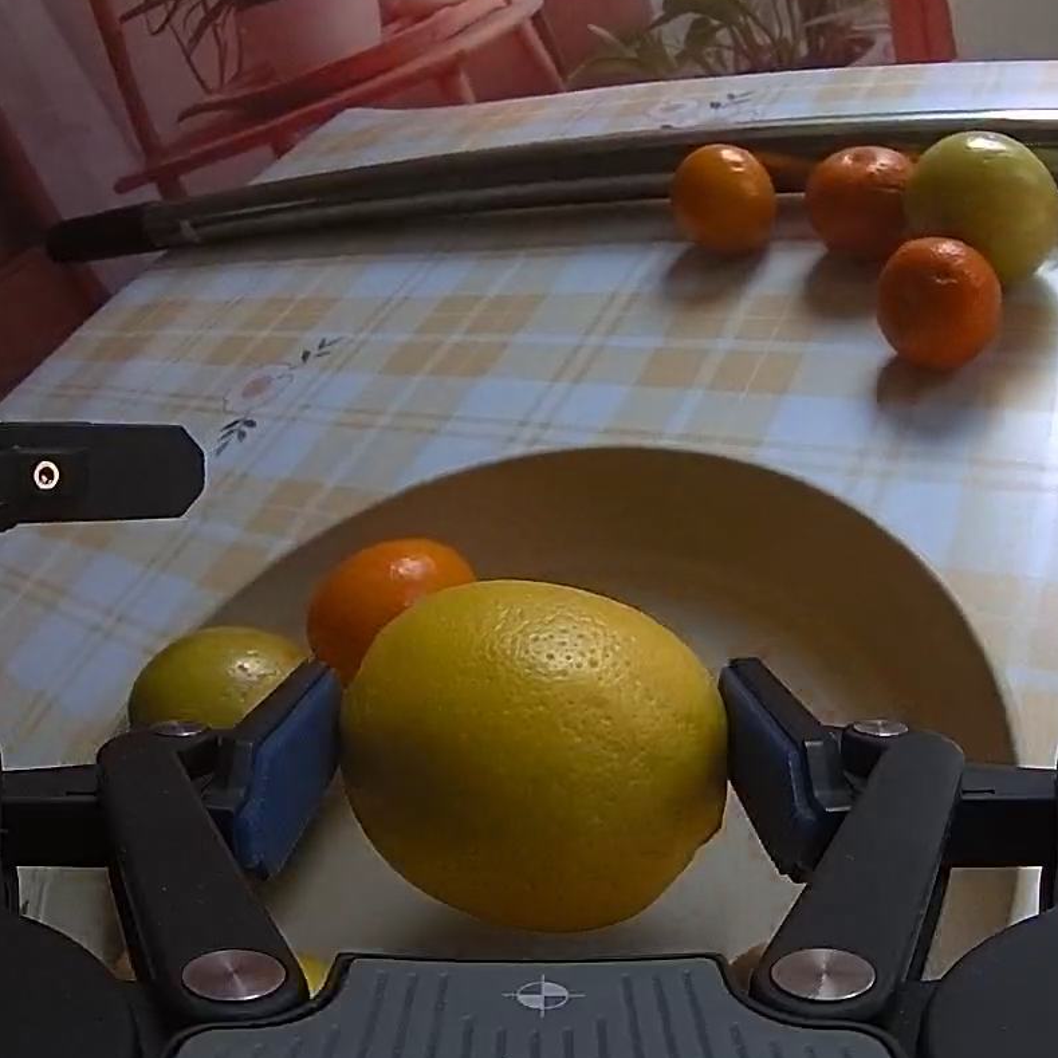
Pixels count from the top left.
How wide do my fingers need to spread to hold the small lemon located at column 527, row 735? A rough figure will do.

~5 centimeters

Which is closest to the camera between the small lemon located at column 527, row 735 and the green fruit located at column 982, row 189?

the small lemon

